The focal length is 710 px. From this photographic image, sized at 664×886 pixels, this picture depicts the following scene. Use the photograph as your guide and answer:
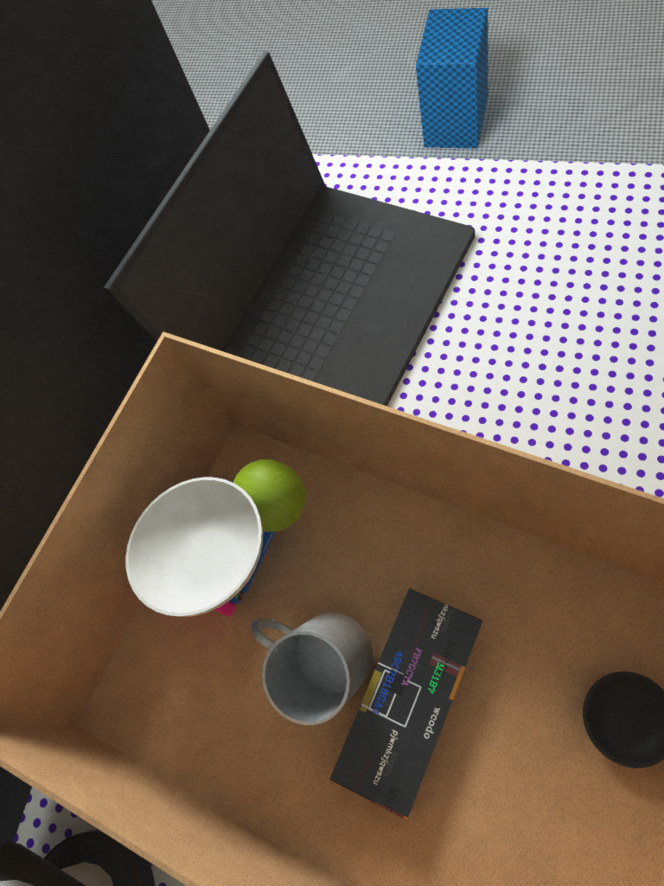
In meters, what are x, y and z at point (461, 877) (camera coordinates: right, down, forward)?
(0.121, 0.408, 0.663)

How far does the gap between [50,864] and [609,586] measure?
59.7 cm

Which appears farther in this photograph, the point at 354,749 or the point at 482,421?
the point at 482,421

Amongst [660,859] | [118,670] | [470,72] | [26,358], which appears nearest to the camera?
[660,859]

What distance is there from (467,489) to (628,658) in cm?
23.1

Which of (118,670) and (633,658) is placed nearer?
(633,658)

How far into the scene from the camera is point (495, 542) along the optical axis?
0.776 metres

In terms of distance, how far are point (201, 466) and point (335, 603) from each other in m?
0.231

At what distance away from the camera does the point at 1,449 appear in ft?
2.409

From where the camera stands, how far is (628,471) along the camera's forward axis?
780 millimetres

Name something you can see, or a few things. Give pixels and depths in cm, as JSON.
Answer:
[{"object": "laptop", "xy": [287, 256], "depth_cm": 97.2}, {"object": "mug", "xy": [314, 665], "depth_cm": 75.2}]

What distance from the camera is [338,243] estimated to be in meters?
0.961

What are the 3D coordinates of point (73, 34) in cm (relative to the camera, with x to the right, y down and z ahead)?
(-27.6, -43.6, 75.3)

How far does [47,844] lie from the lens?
0.751m

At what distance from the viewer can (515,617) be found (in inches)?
29.21

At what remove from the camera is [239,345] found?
93.1 centimetres

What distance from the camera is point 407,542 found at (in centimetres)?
79.5

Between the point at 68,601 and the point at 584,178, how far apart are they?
81.9cm
